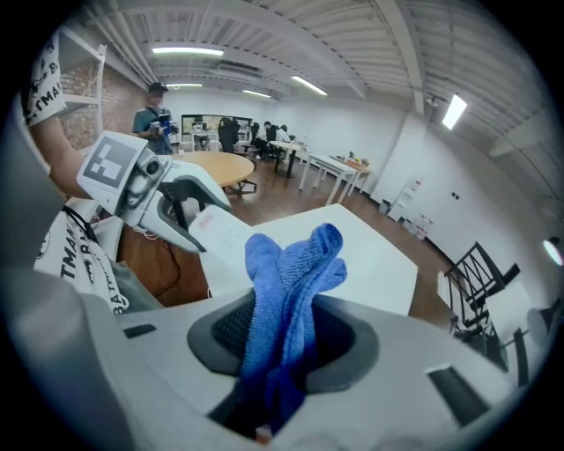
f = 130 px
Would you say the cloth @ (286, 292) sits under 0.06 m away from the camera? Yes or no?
No.
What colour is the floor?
The floor is brown.
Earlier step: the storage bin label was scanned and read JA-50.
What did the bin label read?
The bin label read JA-50.
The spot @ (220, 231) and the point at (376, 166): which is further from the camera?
The point at (376, 166).
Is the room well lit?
Yes, the room is brightly lit by ceiling lights.
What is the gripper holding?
A blue cloth
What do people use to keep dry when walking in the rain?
An umbrella
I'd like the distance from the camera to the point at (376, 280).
0.40 m.
